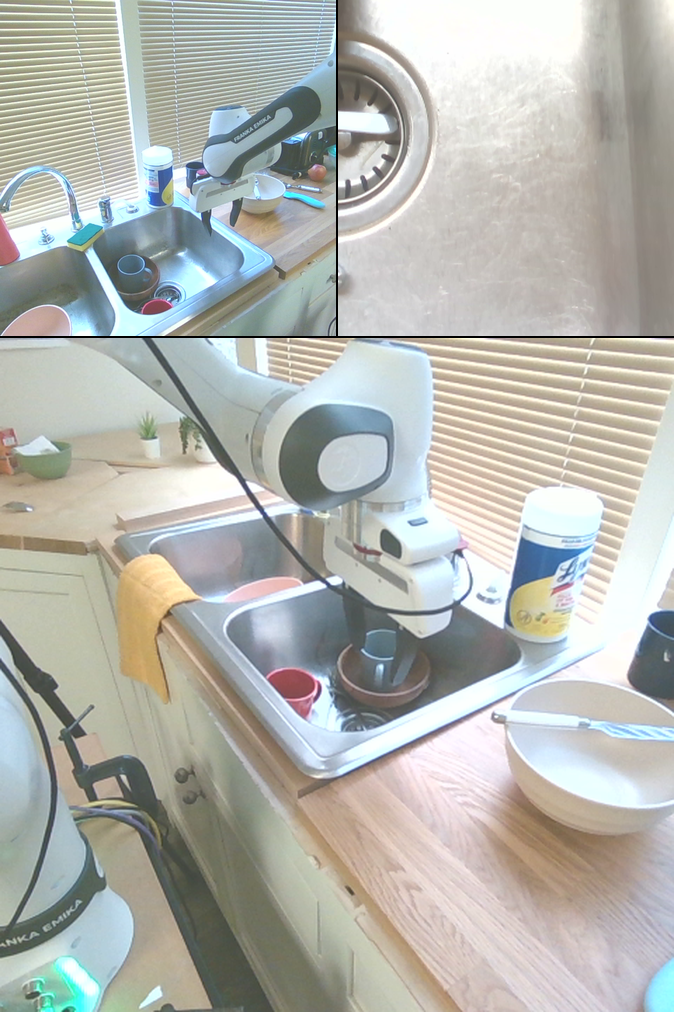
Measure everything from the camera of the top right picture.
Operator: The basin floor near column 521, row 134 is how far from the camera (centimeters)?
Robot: 40.2 cm
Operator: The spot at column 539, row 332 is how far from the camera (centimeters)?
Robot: 40.2 cm
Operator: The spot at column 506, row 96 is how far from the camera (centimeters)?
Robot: 40.1 cm
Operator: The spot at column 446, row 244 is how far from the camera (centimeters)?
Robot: 40.1 cm
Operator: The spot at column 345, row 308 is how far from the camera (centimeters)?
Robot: 40.0 cm
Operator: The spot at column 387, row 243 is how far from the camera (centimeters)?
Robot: 40.0 cm
